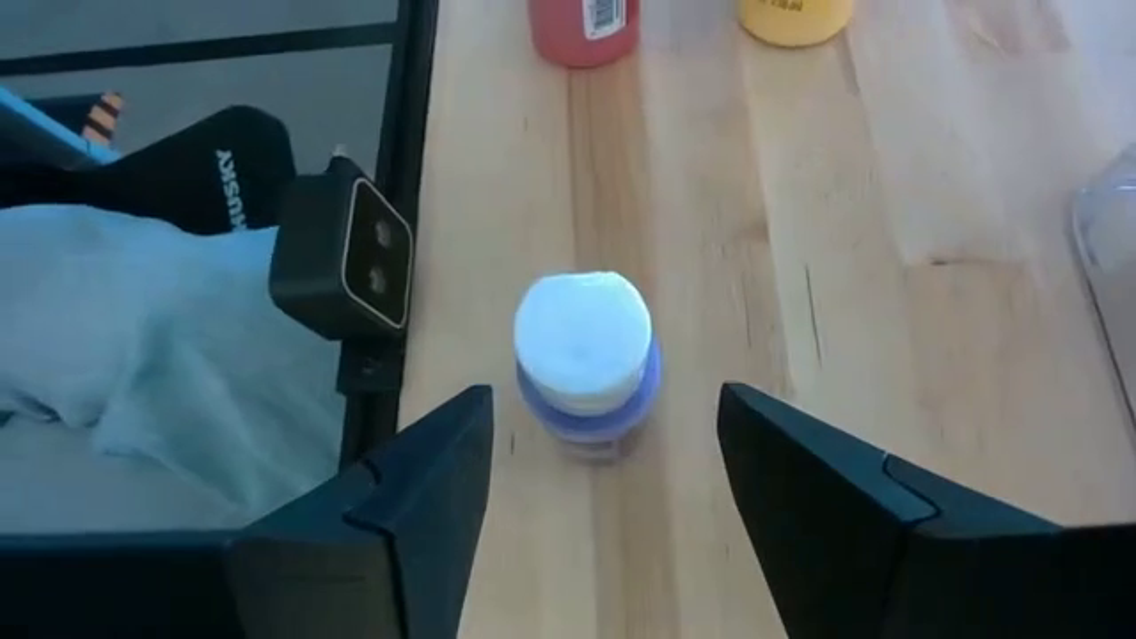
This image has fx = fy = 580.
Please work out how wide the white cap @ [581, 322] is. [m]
0.025 m
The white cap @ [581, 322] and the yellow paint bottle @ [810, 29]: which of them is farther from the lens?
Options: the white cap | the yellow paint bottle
the yellow paint bottle
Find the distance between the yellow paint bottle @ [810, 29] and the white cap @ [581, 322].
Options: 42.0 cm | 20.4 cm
20.4 cm
